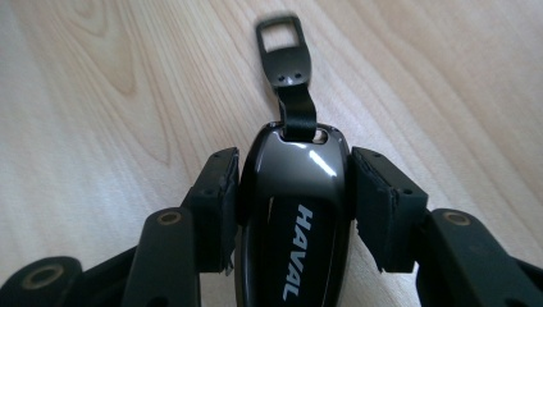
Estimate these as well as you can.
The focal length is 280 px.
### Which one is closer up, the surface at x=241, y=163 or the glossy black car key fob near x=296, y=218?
the glossy black car key fob near x=296, y=218

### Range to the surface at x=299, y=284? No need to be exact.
about 0.08 m

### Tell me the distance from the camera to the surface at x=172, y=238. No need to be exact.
about 0.06 m

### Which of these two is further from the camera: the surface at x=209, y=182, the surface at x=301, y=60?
the surface at x=301, y=60

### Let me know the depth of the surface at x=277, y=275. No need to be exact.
about 0.09 m

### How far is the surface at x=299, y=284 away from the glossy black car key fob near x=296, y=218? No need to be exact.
about 0.02 m

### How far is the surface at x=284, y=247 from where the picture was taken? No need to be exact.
about 0.09 m

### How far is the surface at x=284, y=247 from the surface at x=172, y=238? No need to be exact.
about 0.04 m

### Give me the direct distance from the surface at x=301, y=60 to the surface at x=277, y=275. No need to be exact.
about 0.09 m

